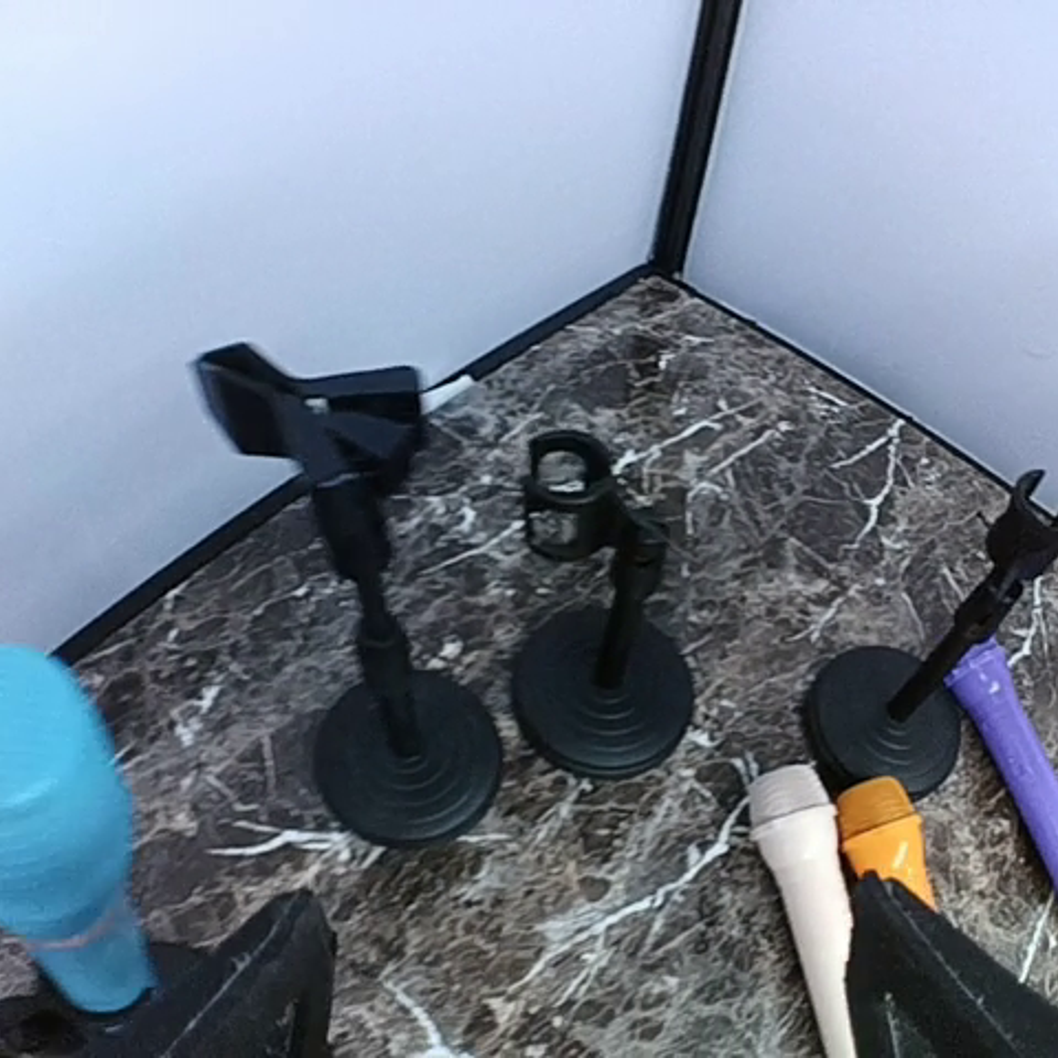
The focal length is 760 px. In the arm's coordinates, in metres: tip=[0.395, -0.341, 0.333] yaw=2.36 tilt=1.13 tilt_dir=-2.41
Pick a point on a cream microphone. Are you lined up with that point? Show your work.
Cream microphone: at (794, 814)
Going straight down, the gripper lands at: (519, 1031)
Offset right in the image ≈ 0.143 m
Offset up in the image ≈ 0.108 m
Image right, in the arm's axes = (cos(yaw), sin(yaw)) = (cos(2.36), sin(2.36)) = (-0.710, 0.704)
Image up, in the arm's axes = (-sin(yaw), cos(yaw)) = (-0.704, -0.710)
Move = offset right × image right + offset up × image up = 0.143 × (-0.710, 0.704) + 0.108 × (-0.704, -0.710) = (-0.178, 0.024) m
New position = tip + move = (0.395, -0.341) + (-0.178, 0.024) = (0.217, -0.317) m
Distance to move = √((-0.178)² + 0.024²) = 0.180 m
Lined up (within 0.02 m)? 0.180 ≥ 0.02, so no
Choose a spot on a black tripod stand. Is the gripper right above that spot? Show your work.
Black tripod stand: at (406, 743)
Going straight down, the gripper lands at: (519, 1031)
Offset right in the image ≈ -0.065 m
Offset up in the image ≈ 0.144 m
Image right, in the arm's axes = (cos(yaw), sin(yaw)) = (cos(2.36), sin(2.36)) = (-0.710, 0.704)
Image up, in the arm's axes = (-sin(yaw), cos(yaw)) = (-0.704, -0.710)
Move = offset right × image right + offset up × image up = -0.065 × (-0.710, 0.704) + 0.144 × (-0.704, -0.710) = (-0.055, -0.148) m
New position = tip + move = (0.395, -0.341) + (-0.055, -0.148) = (0.340, -0.489) m
Distance to move = √((-0.055)² + (-0.148)²) = 0.158 m
Lined up (within 0.02 m)? 0.158 ≥ 0.02, so no
